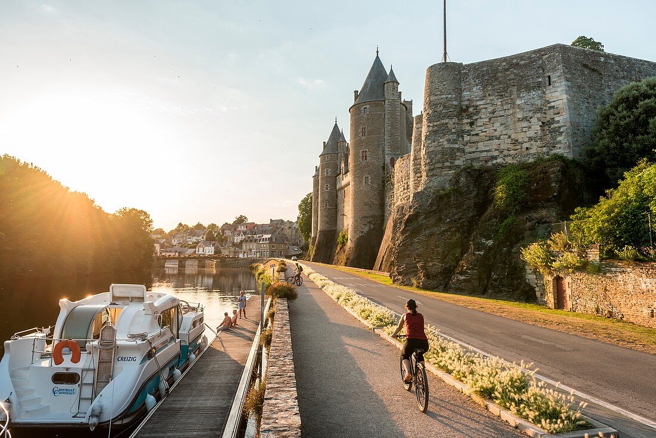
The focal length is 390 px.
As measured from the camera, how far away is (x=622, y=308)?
1380 cm

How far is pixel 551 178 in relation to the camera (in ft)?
73.0

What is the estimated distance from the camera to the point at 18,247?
129 feet

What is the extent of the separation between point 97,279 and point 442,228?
45.6 m

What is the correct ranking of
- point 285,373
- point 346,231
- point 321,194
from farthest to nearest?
point 321,194 → point 346,231 → point 285,373

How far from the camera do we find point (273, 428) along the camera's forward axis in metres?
5.13

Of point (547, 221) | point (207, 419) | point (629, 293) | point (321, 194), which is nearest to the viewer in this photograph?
point (207, 419)

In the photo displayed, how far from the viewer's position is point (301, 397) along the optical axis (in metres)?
6.93

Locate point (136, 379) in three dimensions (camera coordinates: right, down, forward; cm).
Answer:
(-451, 379, 912)

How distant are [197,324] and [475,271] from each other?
50.4 ft

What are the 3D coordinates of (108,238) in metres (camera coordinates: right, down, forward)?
(-34.04, 3.10, 60.06)

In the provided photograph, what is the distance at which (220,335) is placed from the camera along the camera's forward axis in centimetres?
1845

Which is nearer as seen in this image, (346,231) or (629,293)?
(629,293)

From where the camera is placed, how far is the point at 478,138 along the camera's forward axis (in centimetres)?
2708

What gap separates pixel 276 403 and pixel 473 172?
23.7 m

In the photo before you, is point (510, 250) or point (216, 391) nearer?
point (216, 391)

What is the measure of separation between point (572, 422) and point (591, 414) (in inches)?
42.5

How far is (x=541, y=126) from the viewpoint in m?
25.0

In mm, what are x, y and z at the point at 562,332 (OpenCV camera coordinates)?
(7362, 3564, 12133)

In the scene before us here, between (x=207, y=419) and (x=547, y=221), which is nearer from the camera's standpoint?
(x=207, y=419)

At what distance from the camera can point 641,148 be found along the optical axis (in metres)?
21.0

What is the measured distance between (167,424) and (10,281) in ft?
143

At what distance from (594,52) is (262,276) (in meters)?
36.1
